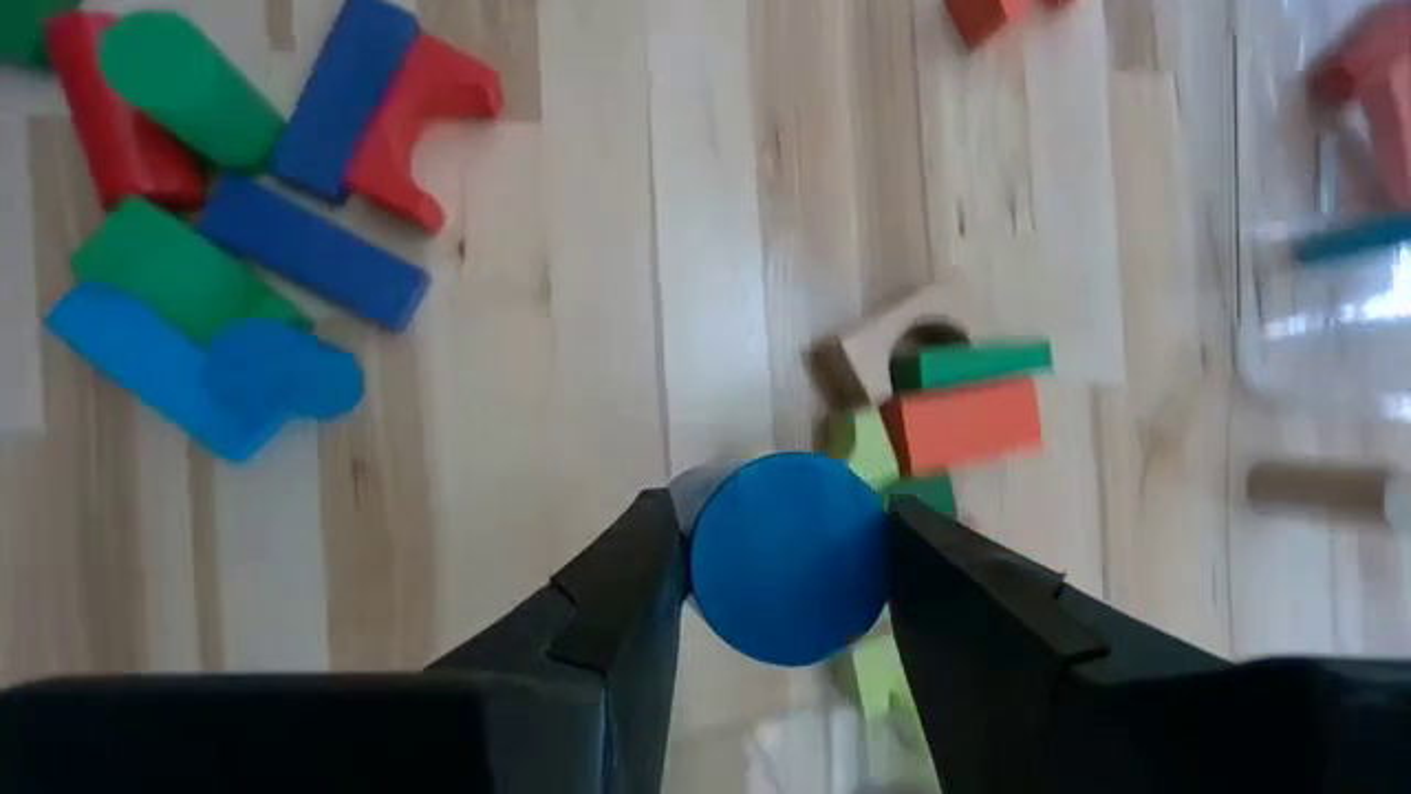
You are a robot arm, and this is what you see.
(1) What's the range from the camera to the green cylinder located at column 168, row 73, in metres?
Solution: approximately 0.206 m
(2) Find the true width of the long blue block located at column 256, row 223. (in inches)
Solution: approximately 0.9 in
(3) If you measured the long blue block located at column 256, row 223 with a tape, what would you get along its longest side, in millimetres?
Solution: approximately 78 mm
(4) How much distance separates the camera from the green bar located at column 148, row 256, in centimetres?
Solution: approximately 23.9 cm
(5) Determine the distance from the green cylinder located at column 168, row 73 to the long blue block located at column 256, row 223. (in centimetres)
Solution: approximately 5.5 cm
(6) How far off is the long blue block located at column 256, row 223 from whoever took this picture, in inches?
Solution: approximately 9.8 in
